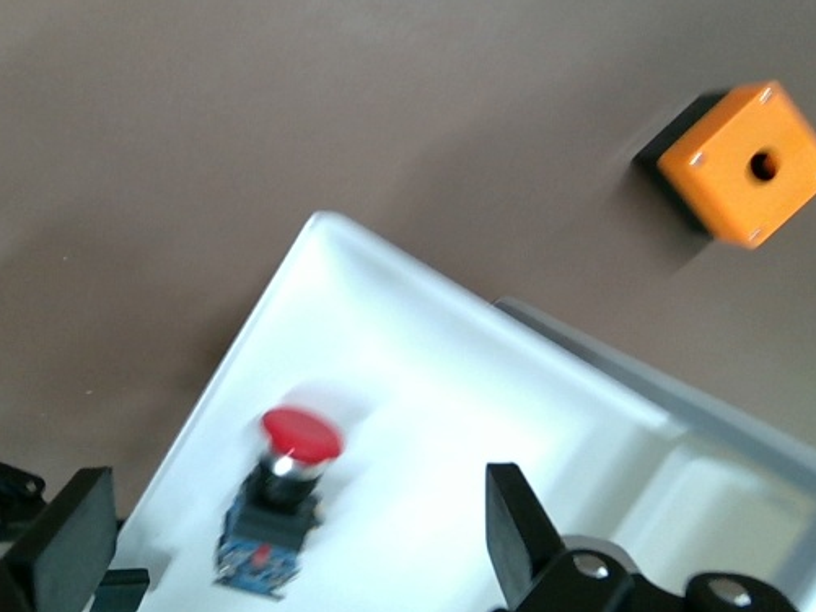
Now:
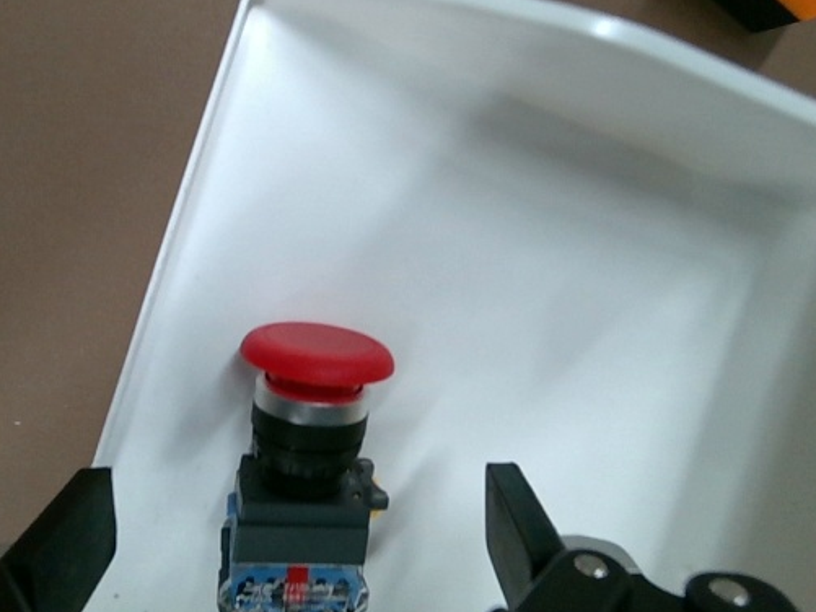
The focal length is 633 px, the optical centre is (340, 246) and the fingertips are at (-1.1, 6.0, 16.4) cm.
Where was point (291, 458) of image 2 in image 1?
[274, 488]
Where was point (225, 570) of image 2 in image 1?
[224, 538]
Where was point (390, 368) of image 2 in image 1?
[342, 447]
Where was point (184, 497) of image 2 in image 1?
[207, 491]
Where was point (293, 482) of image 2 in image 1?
[273, 499]
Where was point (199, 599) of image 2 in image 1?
[204, 549]
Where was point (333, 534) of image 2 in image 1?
[288, 533]
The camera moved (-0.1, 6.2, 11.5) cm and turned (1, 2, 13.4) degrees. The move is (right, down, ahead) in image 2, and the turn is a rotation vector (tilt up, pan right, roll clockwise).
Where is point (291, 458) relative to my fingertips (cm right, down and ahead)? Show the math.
In image 1: (274, 488)
Lens distortion: small
With the camera's turn undone = (274, 488) rotated by (-1, -2, -13.4) degrees = (311, 513)
Shift in y = 513 - 458 = 55 px
Pixels from centre = 513 - 246 = 267 px
Depth = (focal length * move down - pixels from centre * move ahead) / shift = (633 * 6.2 - 267 * 11.5) / 55 = (3924.6 - 3070.5) / 55 = 854.1 / 55 = 15.5 cm
Right of the camera = (x - centre x) * depth / focal length = (291 - 340) * 15.5 / 633 = -1.2 cm
Down from the camera = (y - centre y) * depth / focal length = (458 - 246) * 15.5 / 633 = 5.2 cm
Offset = (right, down, depth) - fingertips = (-1.2, 5.2, 15.5) - (-1.1, 6.0, 16.4) = (-0.1, -0.8, -0.9) cm
Would the fingertips close on that exact spot? yes
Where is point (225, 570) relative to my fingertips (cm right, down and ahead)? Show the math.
In image 1: (224, 538)
Lens distortion: small
With the camera's turn undone = (224, 538) rotated by (-1, -2, -13.4) degrees = (273, 575)
Shift in x = 273 - 225 = 48 px
Pixels from centre = 273 - 340 = -67 px
Depth = (focal length * move right - pixels from centre * move ahead) / shift = (633 * (-0.1) - (-67) * 11.5) / 48 = (-63.3 - (-770.5)) / 48 = 707.2 / 48 = 14.7 cm
Right of the camera = (x - centre x) * depth / focal length = (225 - 340) * 14.7 / 633 = -2.7 cm
Down from the camera = (y - centre y) * depth / focal length = (570 - 246) * 14.7 / 633 = 7.5 cm
Offset = (right, down, depth) - fingertips = (-2.7, 7.5, 14.7) - (-1.1, 6.0, 16.4) = (-1.6, 1.5, -1.7) cm
Would the fingertips close on that exact spot? maybe
